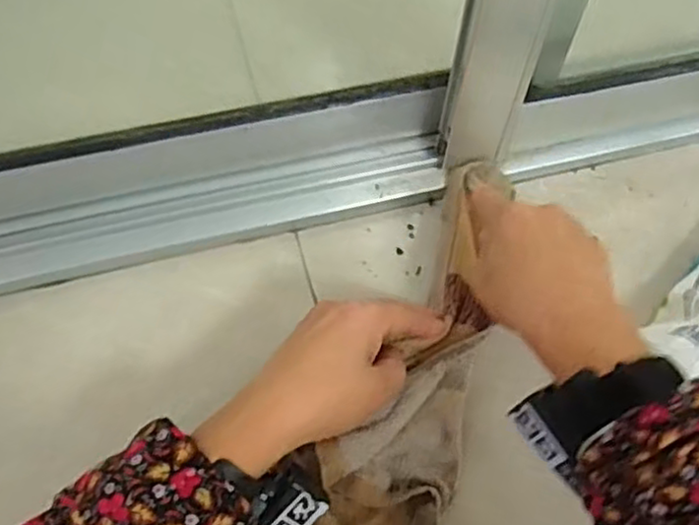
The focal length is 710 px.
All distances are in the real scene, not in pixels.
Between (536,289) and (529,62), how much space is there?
0.511 ft

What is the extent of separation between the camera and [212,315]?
1.614ft

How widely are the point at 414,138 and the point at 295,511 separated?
287 mm

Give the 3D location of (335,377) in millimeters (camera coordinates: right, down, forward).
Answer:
(-7, 63, 381)

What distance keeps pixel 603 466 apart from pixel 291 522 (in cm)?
17.1

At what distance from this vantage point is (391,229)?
1.726 ft

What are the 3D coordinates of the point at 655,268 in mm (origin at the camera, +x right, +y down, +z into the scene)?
(227, 5, 509)

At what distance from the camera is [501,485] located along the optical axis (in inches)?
17.12

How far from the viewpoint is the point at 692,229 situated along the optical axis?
52.7cm

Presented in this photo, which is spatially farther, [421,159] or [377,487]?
[421,159]

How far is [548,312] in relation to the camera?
367 mm

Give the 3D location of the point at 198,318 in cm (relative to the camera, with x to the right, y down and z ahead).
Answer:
(-10.2, 4.0, 49.1)

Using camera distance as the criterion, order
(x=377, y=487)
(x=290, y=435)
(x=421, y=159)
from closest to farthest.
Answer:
(x=290, y=435)
(x=377, y=487)
(x=421, y=159)

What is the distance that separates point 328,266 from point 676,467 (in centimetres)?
28.1

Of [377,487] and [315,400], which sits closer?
[315,400]

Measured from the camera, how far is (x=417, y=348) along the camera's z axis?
1.492 feet

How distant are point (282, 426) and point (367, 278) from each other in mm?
167

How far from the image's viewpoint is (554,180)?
550mm

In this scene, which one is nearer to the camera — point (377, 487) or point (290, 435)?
point (290, 435)

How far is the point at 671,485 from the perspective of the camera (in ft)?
0.944

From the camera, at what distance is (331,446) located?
0.410 m

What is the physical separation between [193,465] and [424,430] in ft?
0.517

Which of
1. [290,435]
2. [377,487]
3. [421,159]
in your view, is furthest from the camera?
[421,159]
